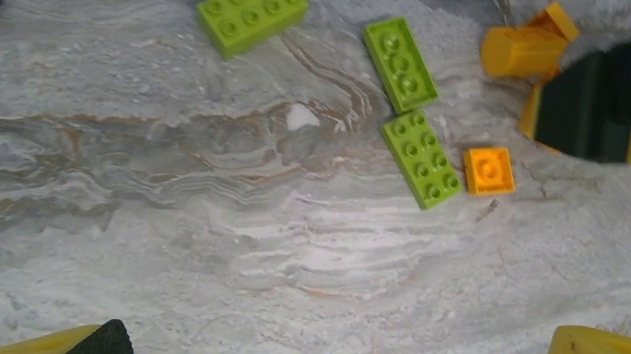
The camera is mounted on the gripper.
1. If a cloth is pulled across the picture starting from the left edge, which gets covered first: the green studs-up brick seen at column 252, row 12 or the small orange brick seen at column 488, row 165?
the green studs-up brick
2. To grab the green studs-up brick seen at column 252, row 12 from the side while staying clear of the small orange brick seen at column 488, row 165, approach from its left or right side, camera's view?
left
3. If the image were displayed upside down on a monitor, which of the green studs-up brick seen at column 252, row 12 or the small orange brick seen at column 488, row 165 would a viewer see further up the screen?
the small orange brick
